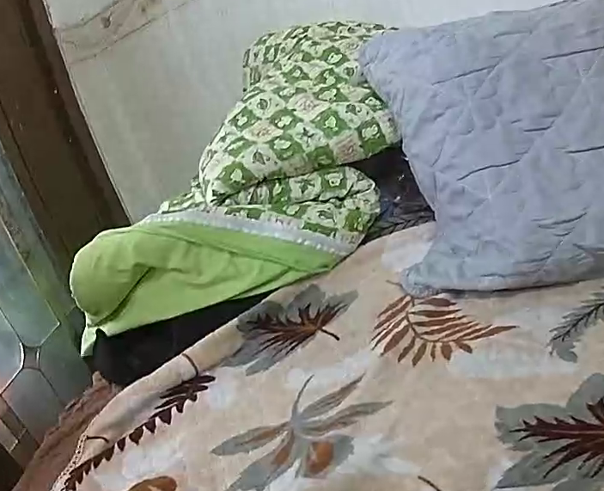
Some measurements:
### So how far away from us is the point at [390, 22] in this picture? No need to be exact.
~37 in.

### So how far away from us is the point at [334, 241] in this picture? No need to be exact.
~27 in.

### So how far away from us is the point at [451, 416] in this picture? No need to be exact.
~16 in.

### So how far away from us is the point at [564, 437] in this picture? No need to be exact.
~14 in.

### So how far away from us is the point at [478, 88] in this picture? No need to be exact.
~23 in.

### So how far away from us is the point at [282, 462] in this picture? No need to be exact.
~17 in.

